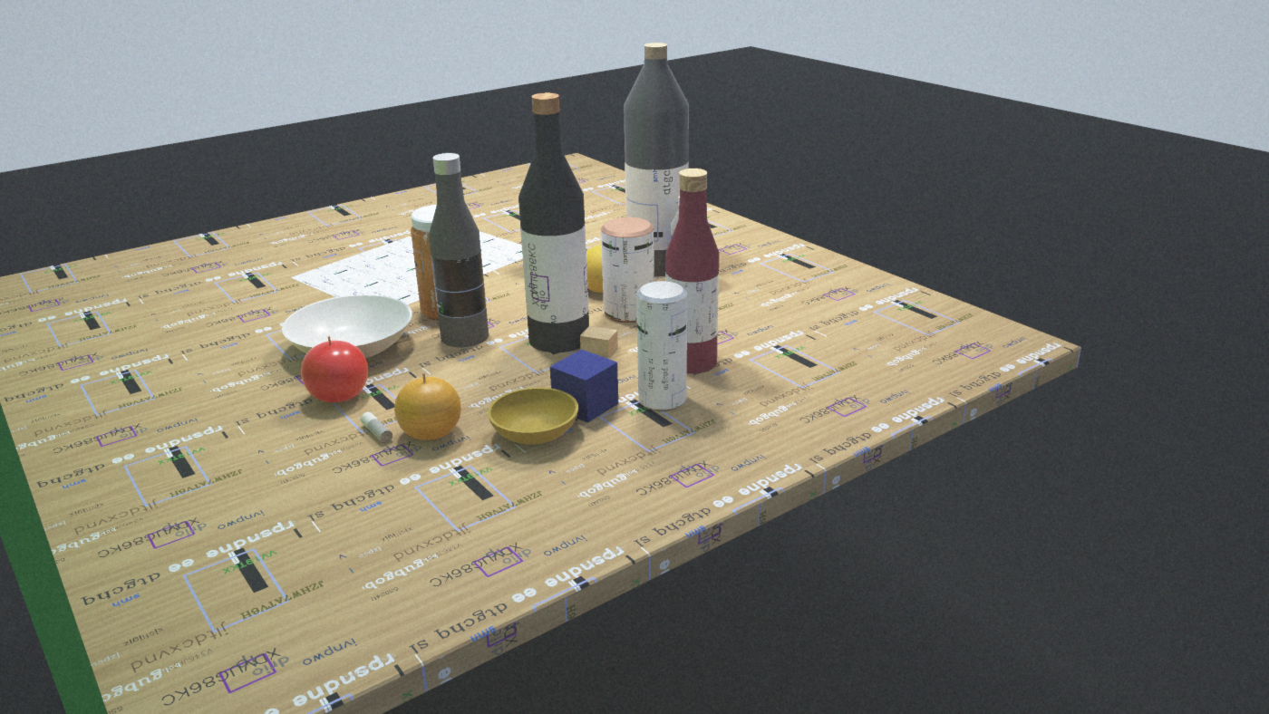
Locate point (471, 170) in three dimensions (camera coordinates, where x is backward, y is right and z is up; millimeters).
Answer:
(-4697, -746, 854)

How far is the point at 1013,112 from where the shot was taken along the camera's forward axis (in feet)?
17.91

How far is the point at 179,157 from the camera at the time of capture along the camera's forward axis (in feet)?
16.37

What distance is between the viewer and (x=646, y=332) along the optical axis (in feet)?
3.51

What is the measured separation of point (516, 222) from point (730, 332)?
0.53 meters

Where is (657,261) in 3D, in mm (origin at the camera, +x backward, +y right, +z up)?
(-1440, 32, 134)

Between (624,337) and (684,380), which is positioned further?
(624,337)

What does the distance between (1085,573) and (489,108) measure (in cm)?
446.3

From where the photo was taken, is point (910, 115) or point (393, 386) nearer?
point (393, 386)

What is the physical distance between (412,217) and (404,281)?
0.618 feet

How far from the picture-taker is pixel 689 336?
116.7 cm

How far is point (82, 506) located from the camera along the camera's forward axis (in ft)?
3.19

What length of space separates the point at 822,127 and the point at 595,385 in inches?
175.85

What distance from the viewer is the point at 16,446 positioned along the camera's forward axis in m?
1.07

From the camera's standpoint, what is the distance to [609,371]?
109.9 centimetres

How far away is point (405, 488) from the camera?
990 mm

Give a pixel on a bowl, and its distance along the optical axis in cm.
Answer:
(349, 323), 130.4 cm

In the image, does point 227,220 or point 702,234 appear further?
point 227,220
